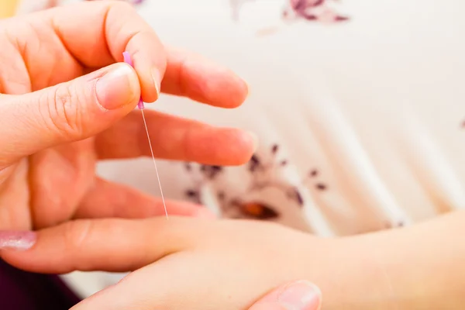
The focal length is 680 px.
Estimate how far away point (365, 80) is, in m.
0.269
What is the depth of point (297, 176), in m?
0.286
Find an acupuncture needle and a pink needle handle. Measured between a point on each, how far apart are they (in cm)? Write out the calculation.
Acupuncture needle: at (141, 108), depth ≈ 23.4 cm
Pink needle handle: at (130, 63), depth ≈ 23.3 cm
Difference across the image ≈ 1.6 cm
Depth difference = 23.4 - 23.3 = 0.1 cm
Distance = √(difference across the image² + depth difference²) = √(1.6² + 0.1²) = 1.6 cm
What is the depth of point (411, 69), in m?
0.265
